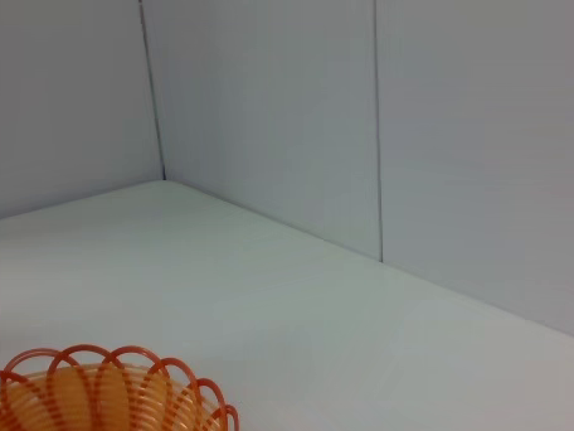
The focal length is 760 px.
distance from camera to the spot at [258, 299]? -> ~0.563 m
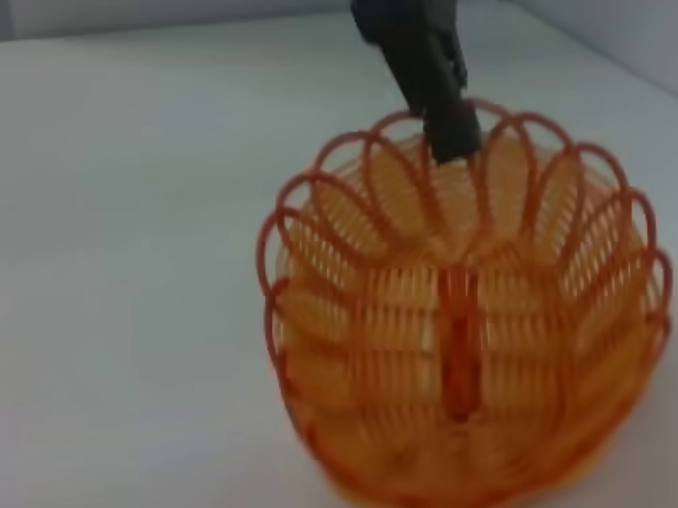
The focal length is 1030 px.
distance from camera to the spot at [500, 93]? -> ~0.665 m
